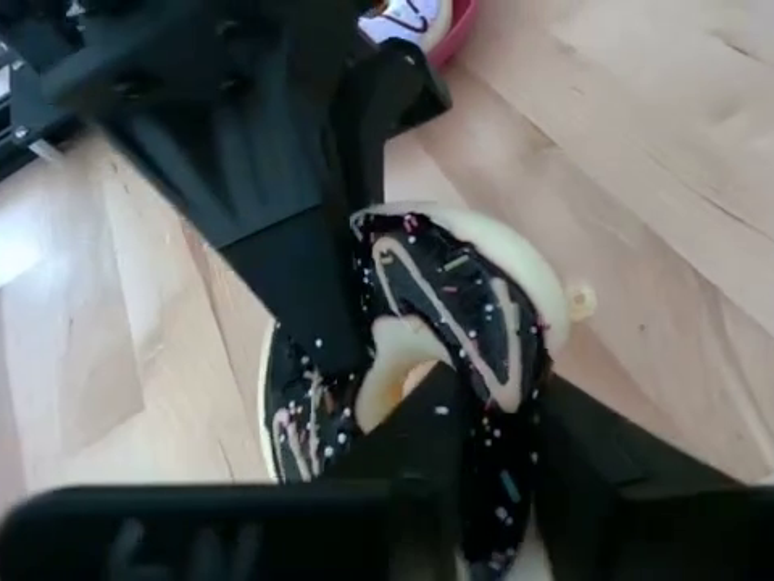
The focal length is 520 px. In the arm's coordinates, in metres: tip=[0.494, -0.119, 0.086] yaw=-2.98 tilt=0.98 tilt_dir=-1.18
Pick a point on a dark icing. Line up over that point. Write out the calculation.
Dark icing: at (497, 483)
Spot straight below the gripper: (493, 387)
Offset right in the image: about 0.002 m
Offset up in the image: about -0.023 m
Image right, in the arm's axes = (cos(yaw), sin(yaw)) = (cos(-2.98), sin(-2.98)) = (-0.987, -0.161)
Image up, in the arm's axes = (-sin(yaw), cos(yaw)) = (0.161, -0.987)
Move = offset right * image right + offset up * image up = 0.002 * (-0.987, -0.161) + (-0.023) * (0.161, -0.987) = (-0.006, 0.022) m
Goal = tip + move = (0.494, -0.119) + (-0.006, 0.022) = (0.488, -0.097) m
Distance to move = sqrt((-0.006)^2 + 0.022^2) = 0.023 m
Lined up before the move (within 0.02 m)? 0.023 >= 0.02, so no
